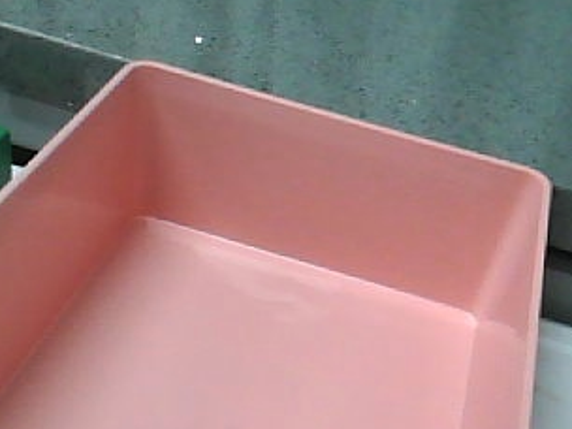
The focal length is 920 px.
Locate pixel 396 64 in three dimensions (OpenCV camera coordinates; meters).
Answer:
(0.071, -0.095, 0.599)

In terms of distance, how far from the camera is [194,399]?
45.5cm

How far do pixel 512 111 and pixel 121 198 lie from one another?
9.57 inches

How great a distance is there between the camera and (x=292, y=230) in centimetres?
54.8

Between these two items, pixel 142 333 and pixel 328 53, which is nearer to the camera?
pixel 142 333

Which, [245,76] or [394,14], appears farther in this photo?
[394,14]

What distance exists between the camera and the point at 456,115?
0.556 m

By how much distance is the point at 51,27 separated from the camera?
1.819 feet

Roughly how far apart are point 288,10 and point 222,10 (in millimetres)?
48

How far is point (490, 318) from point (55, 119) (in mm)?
285

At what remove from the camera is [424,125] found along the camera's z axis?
1.775ft

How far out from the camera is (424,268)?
1.771 feet

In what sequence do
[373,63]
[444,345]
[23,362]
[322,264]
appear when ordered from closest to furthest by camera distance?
[23,362], [444,345], [322,264], [373,63]

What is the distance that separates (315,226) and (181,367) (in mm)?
124

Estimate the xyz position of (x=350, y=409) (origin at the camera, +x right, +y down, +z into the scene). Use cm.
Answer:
(3.3, 9.9, 46.7)

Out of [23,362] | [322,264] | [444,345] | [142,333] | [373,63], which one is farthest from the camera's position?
[373,63]

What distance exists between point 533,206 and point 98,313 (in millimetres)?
238

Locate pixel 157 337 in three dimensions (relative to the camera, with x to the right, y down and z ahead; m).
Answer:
(-0.068, 0.065, 0.485)

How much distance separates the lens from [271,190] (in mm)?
537

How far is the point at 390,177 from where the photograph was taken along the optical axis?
20.26 inches

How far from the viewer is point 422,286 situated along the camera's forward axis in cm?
54.7

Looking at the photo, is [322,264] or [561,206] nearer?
[561,206]

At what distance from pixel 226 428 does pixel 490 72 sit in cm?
30.6
